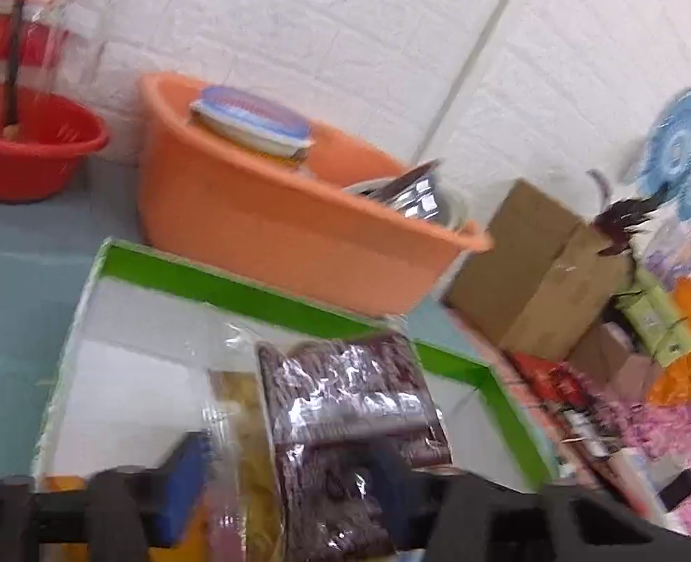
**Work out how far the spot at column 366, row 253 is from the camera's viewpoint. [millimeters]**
410 mm

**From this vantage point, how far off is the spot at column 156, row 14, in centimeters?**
45.6 cm

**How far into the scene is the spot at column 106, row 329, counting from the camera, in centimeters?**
27.8 cm

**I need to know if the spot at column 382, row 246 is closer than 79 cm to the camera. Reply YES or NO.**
YES

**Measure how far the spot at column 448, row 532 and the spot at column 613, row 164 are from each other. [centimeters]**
102.6 cm

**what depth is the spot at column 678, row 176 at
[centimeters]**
105.9 cm

